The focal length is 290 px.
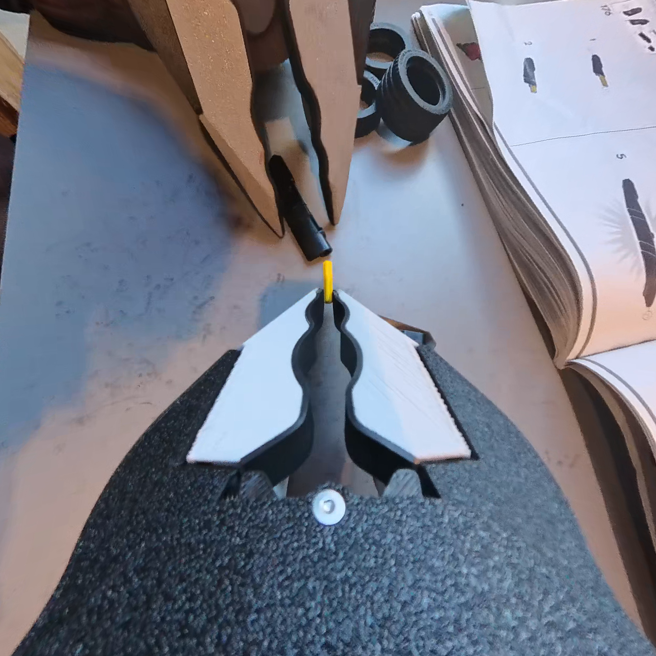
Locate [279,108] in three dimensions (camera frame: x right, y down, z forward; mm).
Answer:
(-32, -148, 190)

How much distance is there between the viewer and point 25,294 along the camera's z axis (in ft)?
0.51

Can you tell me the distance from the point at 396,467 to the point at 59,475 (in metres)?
0.16

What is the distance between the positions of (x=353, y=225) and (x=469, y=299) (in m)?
0.08

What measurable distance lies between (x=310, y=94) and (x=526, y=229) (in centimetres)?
13.0

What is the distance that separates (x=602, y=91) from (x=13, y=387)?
38.3cm

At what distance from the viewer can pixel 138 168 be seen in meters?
0.18

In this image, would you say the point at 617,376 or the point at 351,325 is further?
the point at 617,376

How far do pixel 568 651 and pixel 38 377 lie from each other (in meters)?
0.21

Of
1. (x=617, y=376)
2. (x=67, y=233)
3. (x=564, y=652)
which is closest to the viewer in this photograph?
(x=564, y=652)

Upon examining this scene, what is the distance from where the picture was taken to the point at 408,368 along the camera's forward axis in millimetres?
88

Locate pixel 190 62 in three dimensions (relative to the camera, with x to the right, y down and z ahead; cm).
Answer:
(-5.5, -10.6, 11.4)

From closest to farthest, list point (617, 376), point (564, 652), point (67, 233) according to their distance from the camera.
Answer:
1. point (564, 652)
2. point (617, 376)
3. point (67, 233)

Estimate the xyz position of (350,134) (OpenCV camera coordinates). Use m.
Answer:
(0.011, -0.095, 0.139)

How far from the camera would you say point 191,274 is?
16.2cm

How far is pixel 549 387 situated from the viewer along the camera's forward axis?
15.4 centimetres

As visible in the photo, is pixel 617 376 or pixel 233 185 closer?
pixel 617 376

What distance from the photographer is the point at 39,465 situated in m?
0.14

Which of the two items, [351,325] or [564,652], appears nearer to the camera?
[564,652]

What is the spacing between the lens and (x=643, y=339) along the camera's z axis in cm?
14.8

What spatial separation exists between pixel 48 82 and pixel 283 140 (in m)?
0.16

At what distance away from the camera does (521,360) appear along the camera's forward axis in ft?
0.52

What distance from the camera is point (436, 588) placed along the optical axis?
0.04 metres
